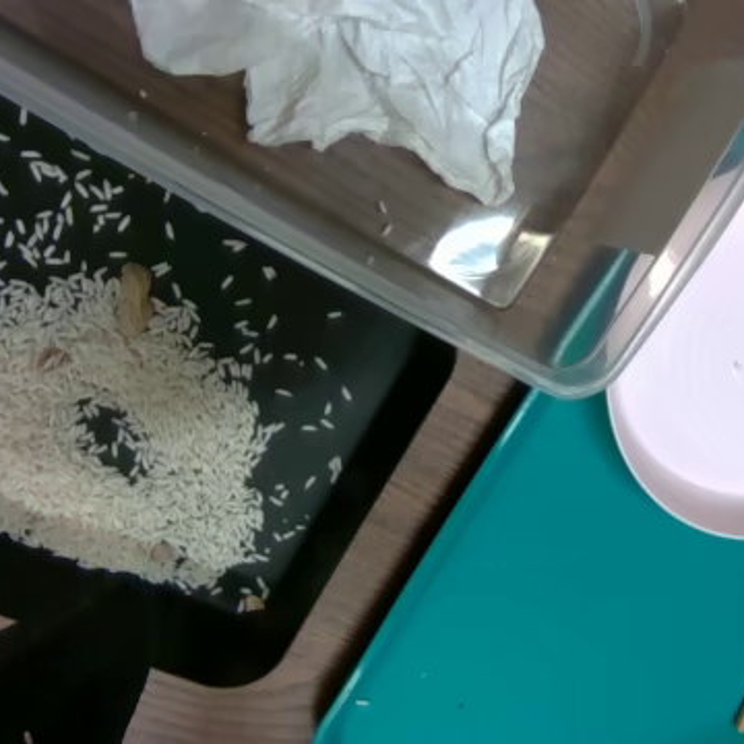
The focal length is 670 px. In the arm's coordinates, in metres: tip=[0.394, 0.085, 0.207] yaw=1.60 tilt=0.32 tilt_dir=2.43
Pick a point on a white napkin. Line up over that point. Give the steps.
White napkin: at (401, 71)
Going straight down, the gripper lands at: (369, 348)
Error right in the image ≈ 0.015 m
Error up in the image ≈ 0.113 m
Image right, in the arm's axes = (cos(yaw), sin(yaw)) = (cos(1.60), sin(1.60)) = (-0.029, 1.000)
Image up, in the arm's axes = (-sin(yaw), cos(yaw)) = (-1.000, -0.029)
Move = error right · image right + error up · image up = 0.015 · (-0.029, 1.000) + 0.113 · (-1.000, -0.029) = (-0.113, 0.012) m
Goal = tip + move = (0.394, 0.085) + (-0.113, 0.012) = (0.281, 0.097) m
Length of the move = √((-0.113)² + 0.012²) = 0.114 m
Lined up before moving (within 0.02 m)? 0.114 ≥ 0.02, so no
